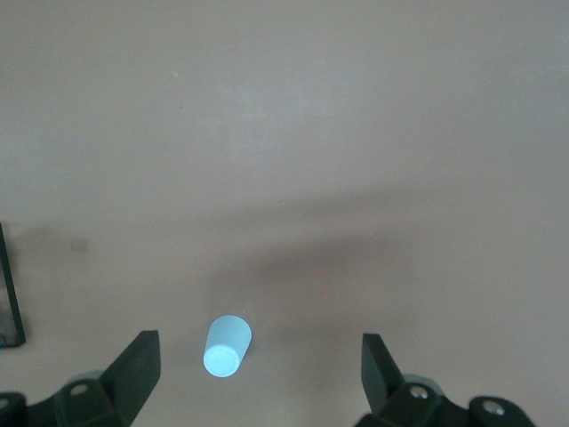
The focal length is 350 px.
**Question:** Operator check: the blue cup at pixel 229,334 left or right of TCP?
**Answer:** left

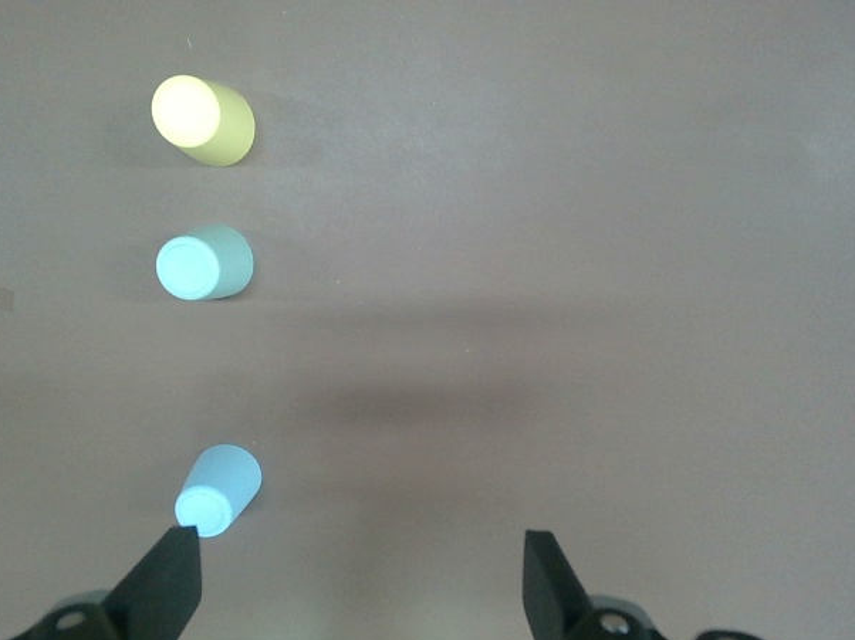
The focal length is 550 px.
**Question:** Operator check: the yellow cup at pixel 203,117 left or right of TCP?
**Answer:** left

